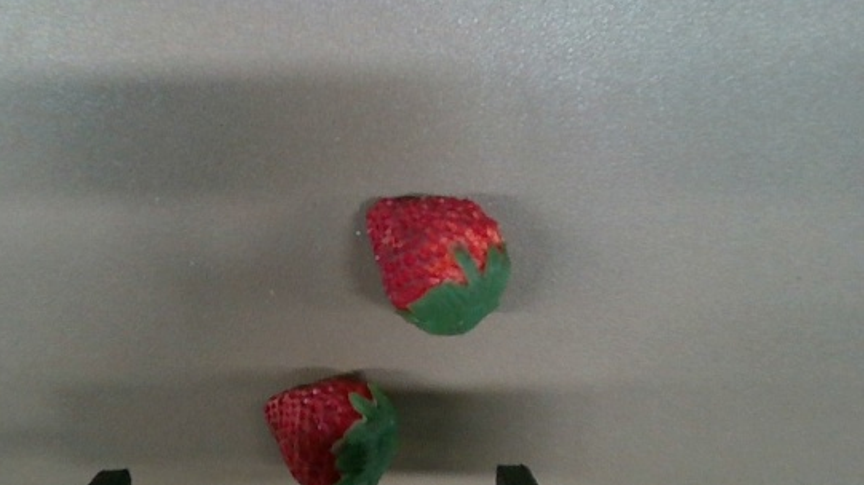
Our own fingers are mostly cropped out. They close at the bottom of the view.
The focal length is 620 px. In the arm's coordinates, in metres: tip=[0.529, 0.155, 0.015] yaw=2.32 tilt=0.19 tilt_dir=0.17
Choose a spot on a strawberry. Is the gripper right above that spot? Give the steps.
Strawberry: pixel (332, 425)
Going straight down, the gripper lands at: (316, 480)
Offset right in the image ≈ 0.006 m
Offset up in the image ≈ 0.019 m
Image right, in the arm's axes = (cos(yaw), sin(yaw)) = (cos(2.32), sin(2.32)) = (-0.681, 0.732)
Image up, in the arm's axes = (-sin(yaw), cos(yaw)) = (-0.732, -0.681)
Move = offset right × image right + offset up × image up = 0.006 × (-0.681, 0.732) + 0.019 × (-0.732, -0.681) = (-0.018, -0.009) m
Goal = tip + move = (0.529, 0.155) + (-0.018, -0.009) = (0.511, 0.146) m
Length of the move = √((-0.018)² + (-0.009)²) = 0.02012 m
Lined up (within 0.02 m)? 0.02012 ≥ 0.02, so no
